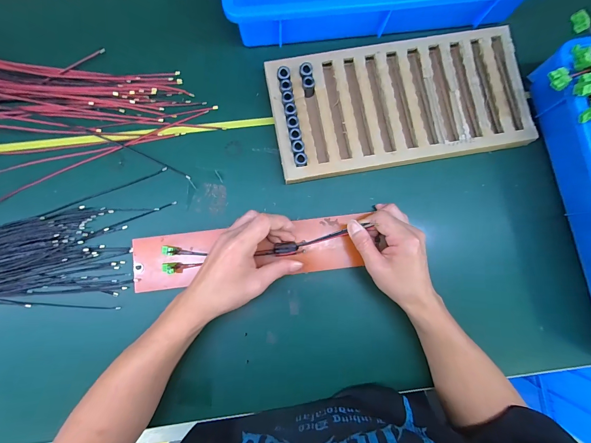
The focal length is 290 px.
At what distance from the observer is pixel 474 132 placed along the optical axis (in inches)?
16.08

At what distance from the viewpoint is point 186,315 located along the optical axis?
319 millimetres

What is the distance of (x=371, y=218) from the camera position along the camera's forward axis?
35.3 cm

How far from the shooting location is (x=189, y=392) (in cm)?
36.3

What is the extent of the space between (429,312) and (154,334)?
313 millimetres

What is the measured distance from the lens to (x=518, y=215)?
40.5 centimetres

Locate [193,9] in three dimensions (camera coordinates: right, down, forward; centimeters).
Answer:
(-16.0, -33.3, 45.4)

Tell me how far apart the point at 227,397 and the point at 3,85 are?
0.52 metres

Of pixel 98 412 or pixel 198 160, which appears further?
pixel 198 160

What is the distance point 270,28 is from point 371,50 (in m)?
0.14

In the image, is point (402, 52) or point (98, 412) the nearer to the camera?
point (98, 412)

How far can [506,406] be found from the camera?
320 millimetres

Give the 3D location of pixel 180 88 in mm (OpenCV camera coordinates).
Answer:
(-167, -193, 419)

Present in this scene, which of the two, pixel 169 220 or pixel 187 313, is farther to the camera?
pixel 169 220

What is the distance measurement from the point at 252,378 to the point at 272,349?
46mm

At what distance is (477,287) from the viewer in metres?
0.43

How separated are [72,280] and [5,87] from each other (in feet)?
0.93

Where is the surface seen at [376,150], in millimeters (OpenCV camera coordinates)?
(111, -97, 393)

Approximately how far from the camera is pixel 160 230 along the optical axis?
1.306 feet

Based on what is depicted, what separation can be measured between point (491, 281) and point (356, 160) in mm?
270

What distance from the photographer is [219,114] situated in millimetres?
422
